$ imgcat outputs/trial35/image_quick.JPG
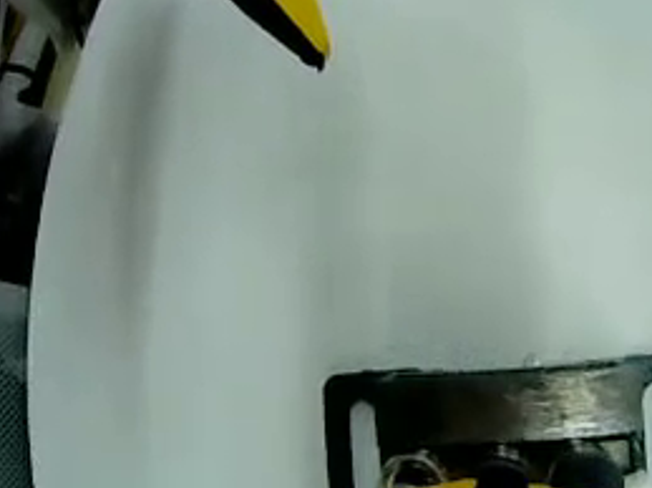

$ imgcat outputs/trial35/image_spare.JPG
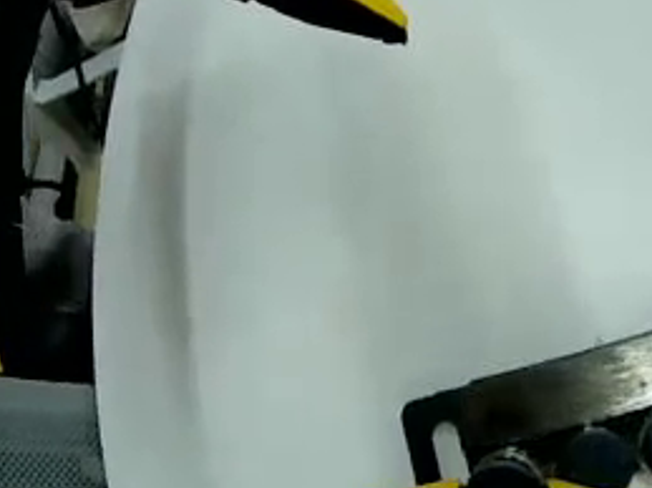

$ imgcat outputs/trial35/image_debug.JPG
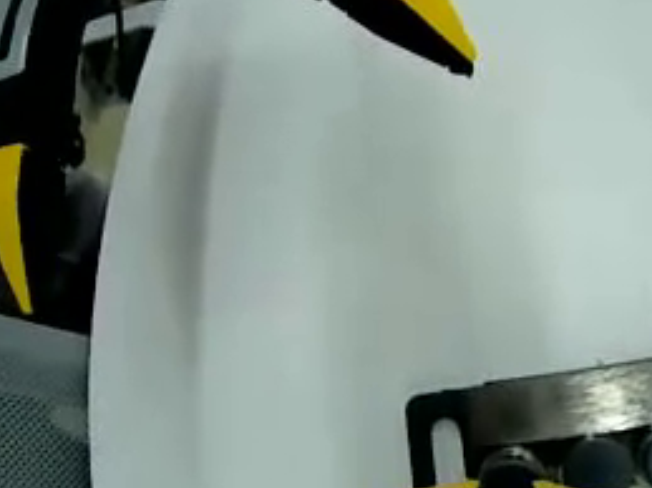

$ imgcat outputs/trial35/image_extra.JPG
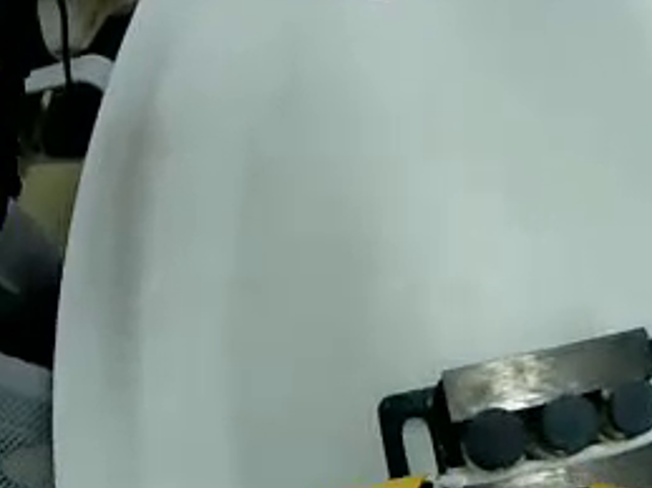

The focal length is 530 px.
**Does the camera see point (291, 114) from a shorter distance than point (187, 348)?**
No.

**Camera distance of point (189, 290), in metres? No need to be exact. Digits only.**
0.27

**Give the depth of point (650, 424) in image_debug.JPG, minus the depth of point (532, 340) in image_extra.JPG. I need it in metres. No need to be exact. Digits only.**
-0.09

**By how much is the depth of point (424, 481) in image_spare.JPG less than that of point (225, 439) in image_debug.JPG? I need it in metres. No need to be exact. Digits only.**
0.05

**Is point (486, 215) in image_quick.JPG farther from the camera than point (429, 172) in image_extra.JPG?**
No.

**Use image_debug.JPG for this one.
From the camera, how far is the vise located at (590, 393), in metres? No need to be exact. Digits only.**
0.14

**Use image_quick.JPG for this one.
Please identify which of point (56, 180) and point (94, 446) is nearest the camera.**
point (94, 446)

